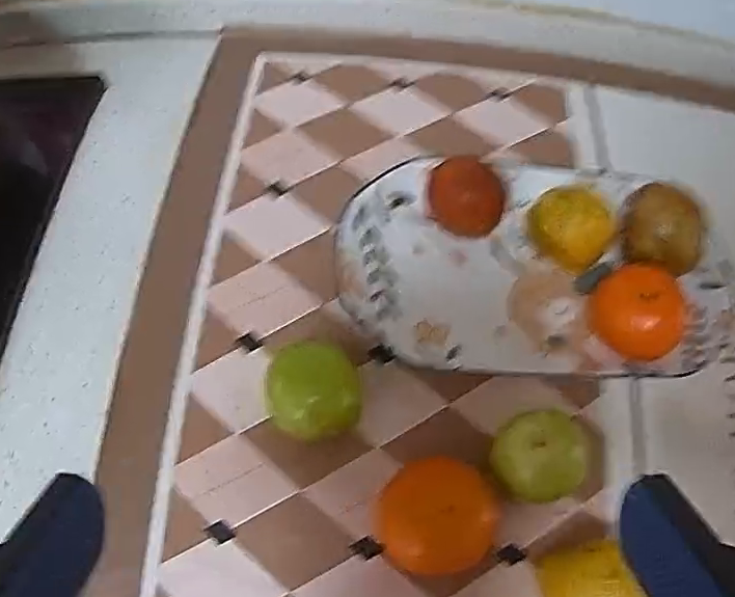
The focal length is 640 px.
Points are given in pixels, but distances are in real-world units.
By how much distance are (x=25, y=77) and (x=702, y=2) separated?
0.630 m

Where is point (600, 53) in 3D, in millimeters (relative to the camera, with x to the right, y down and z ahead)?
(216, -225, 530)

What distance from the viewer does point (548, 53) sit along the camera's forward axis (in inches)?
21.21

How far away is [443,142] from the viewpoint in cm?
48.3

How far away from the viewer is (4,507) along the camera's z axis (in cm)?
34.0

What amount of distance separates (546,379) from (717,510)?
0.487ft

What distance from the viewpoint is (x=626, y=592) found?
278mm

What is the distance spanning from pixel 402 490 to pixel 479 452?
7.2 cm

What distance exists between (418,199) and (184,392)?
0.205m

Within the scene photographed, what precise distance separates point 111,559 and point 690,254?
0.408 m

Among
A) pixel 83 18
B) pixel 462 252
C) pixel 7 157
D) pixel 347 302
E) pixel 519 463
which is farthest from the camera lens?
pixel 83 18

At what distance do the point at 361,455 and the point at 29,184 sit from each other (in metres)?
0.332

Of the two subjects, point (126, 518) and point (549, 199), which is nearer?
point (126, 518)

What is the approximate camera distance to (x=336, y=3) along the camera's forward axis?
51.1 centimetres

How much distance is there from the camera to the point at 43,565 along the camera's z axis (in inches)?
3.25

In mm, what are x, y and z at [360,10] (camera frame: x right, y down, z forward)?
(-5, -250, 516)

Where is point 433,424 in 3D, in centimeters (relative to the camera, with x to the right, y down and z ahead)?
(4.0, 7.6, 37.9)

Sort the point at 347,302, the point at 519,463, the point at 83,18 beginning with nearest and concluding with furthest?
the point at 519,463, the point at 347,302, the point at 83,18

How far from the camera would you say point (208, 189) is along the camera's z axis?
455 millimetres

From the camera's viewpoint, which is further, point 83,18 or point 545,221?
point 83,18

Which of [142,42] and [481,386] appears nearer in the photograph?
[481,386]

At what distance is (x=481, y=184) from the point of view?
0.390 meters

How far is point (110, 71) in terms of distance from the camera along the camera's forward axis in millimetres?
516
